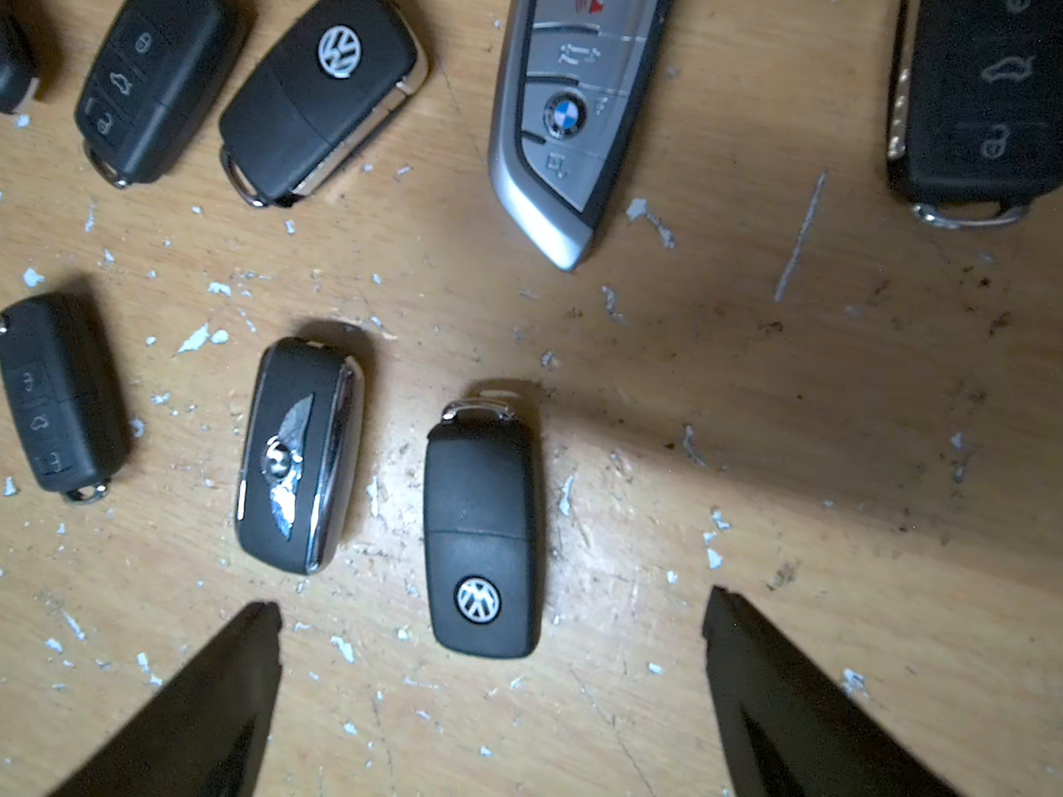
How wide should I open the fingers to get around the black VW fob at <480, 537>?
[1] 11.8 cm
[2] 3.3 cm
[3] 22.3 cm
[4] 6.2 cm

2

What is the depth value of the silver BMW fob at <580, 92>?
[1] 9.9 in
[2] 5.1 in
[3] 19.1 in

2

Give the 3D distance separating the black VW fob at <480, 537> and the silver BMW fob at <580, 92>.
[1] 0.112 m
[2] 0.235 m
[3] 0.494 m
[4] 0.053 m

1

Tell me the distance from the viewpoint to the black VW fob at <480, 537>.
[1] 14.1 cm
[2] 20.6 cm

1

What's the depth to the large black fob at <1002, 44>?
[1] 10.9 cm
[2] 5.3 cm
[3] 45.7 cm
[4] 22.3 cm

1

